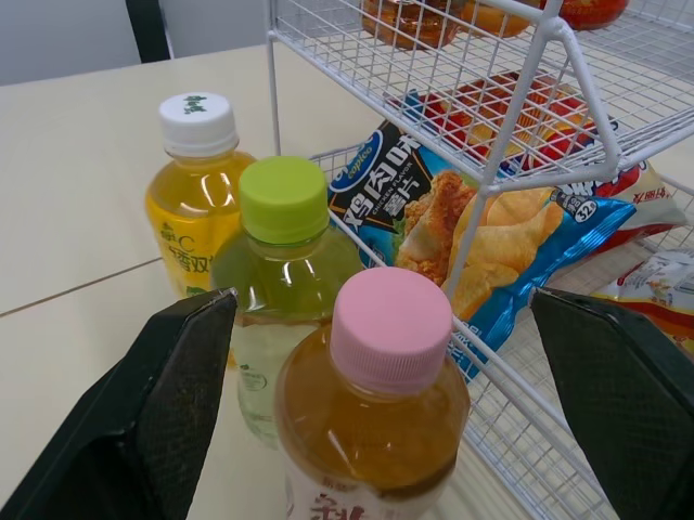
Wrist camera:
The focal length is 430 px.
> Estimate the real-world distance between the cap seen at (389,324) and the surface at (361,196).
18.8 cm
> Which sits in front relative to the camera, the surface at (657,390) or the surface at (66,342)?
the surface at (657,390)
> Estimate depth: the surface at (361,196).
28.0 cm
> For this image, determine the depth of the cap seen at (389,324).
10.0 cm
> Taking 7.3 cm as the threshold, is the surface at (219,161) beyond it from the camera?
yes
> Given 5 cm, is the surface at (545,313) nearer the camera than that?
no
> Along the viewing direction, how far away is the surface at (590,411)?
7.8 cm
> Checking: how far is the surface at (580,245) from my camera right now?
22.3 cm
